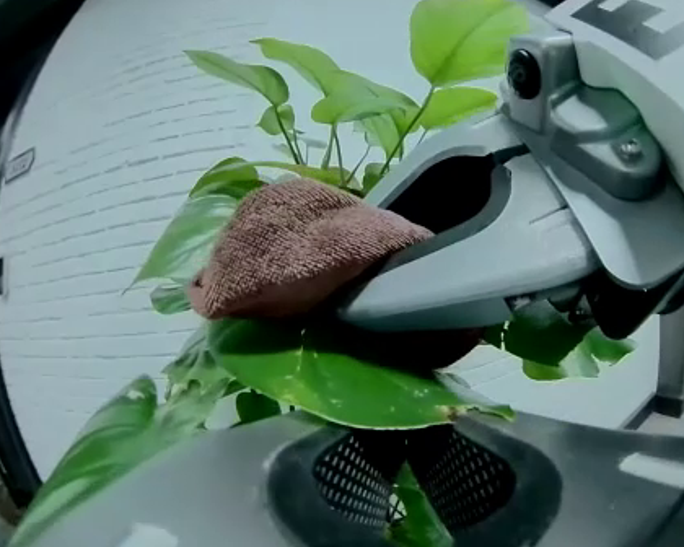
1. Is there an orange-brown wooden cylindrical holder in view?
Nope
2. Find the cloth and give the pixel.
(300, 246)
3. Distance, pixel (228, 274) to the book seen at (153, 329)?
I can't answer that: there isn't a book in the photo.
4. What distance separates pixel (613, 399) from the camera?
It's roughly 747 millimeters from the lens.
